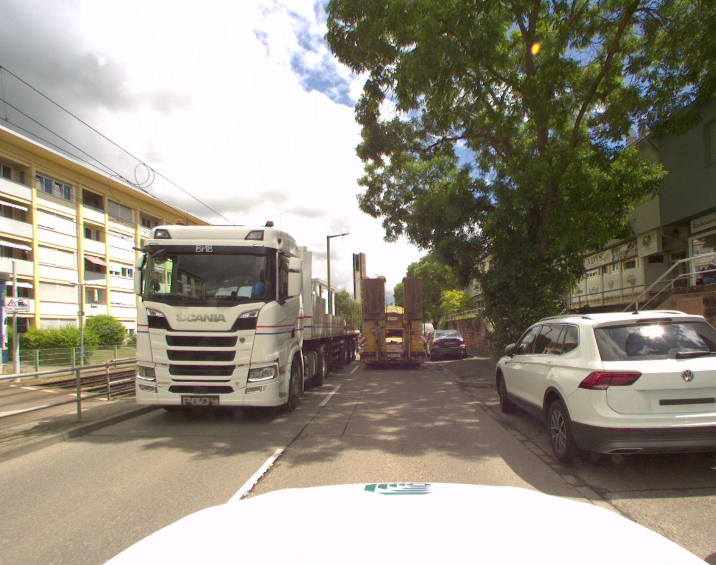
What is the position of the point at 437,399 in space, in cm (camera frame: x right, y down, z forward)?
(176, 251, 860)

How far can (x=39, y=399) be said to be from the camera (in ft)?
34.7

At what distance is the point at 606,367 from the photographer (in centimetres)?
370

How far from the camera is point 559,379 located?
4222 millimetres

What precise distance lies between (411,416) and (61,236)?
3612cm

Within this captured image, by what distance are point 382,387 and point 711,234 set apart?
10.9 m

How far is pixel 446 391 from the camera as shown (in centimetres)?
959

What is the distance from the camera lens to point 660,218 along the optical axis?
44.1 ft

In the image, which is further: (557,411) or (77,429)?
(77,429)

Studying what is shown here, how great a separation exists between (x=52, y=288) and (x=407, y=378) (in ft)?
104

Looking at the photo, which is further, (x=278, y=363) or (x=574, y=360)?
(x=278, y=363)

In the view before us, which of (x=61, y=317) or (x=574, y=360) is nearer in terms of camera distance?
(x=574, y=360)

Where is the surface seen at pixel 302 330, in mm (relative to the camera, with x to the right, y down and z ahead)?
(-1127, 1022, 8753)

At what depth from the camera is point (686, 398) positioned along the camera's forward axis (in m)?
3.49

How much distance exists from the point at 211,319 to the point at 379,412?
131 inches

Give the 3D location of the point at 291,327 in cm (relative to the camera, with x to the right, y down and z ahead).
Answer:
(-122, 86, 792)

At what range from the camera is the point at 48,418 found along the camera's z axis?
24.7ft

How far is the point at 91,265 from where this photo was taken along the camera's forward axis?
37566mm

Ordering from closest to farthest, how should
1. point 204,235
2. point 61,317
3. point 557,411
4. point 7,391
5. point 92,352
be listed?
point 557,411
point 204,235
point 7,391
point 92,352
point 61,317

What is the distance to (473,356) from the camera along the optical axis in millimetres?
19038

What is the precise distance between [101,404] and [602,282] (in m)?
18.8

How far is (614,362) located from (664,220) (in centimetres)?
1240

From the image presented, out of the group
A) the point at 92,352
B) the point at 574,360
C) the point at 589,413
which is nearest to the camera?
the point at 589,413
